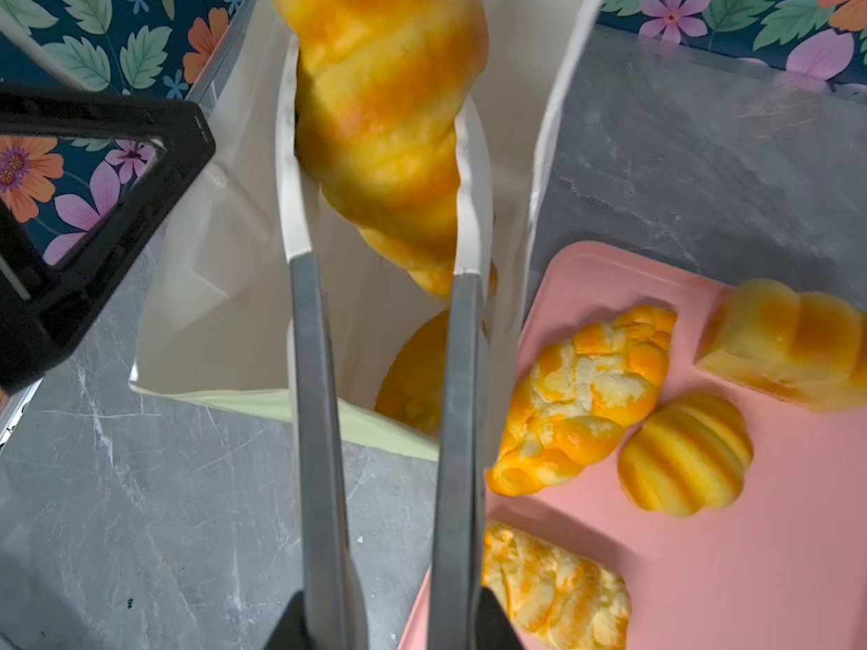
> Is the gripper to the left or right of the square loaf located at (806, 346) in the image?
Left.
> Along the horizontal axis of the image, is the flaky pastry left or right of the long braided loaf located at (377, 100)?
Right.
> To get the flaky pastry onto the long braided loaf located at (377, 100), is the required image direction down or up?
Up.
